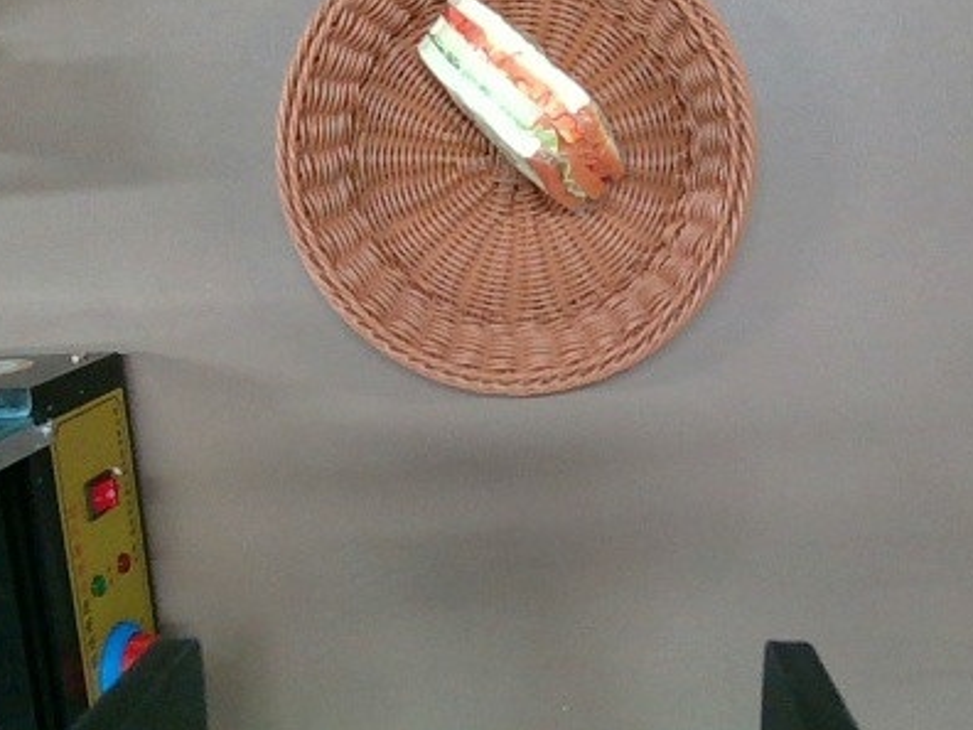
The width across the sandwich works out to 0.052 meters.
The estimated depth of the sandwich from the camera is 0.521 meters.
At full length, the sandwich measures close to 0.148 meters.
The estimated depth of the basket from the camera is 0.637 meters.
